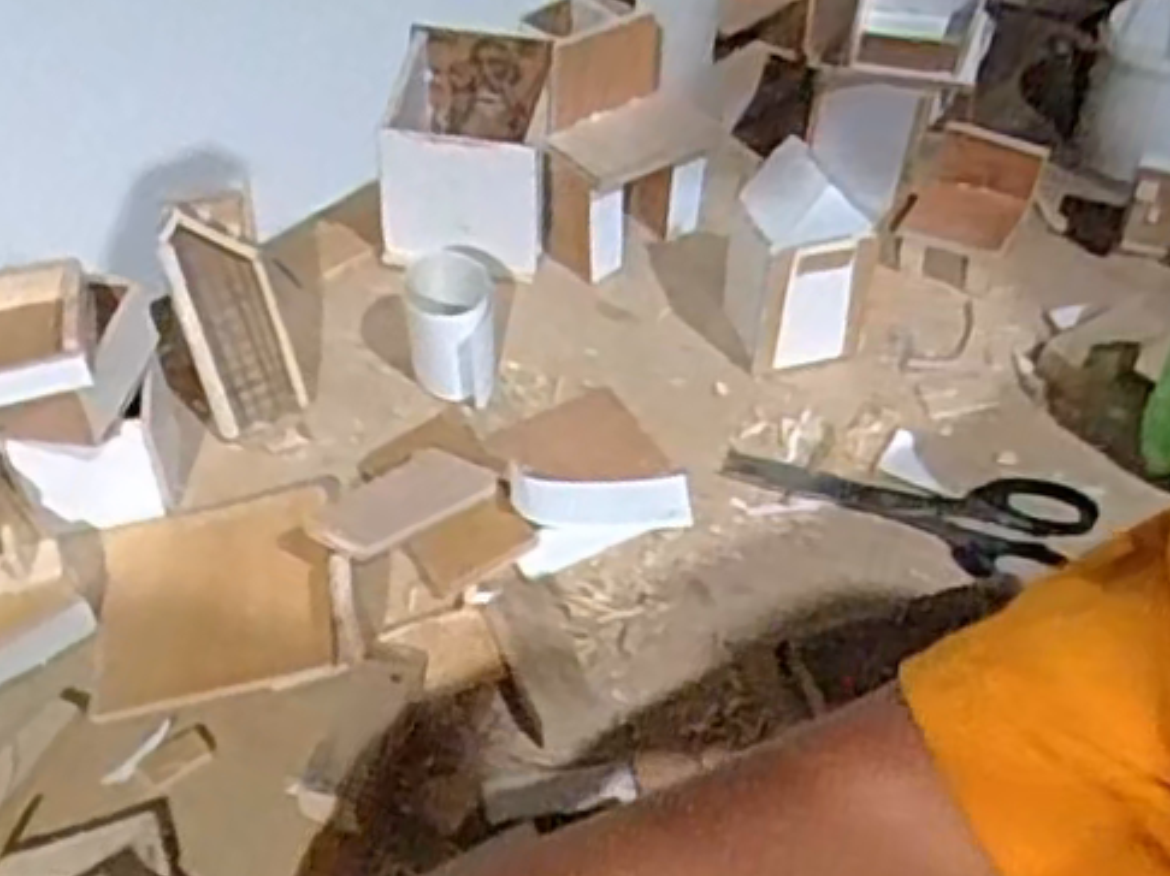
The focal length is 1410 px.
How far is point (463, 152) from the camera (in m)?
0.70
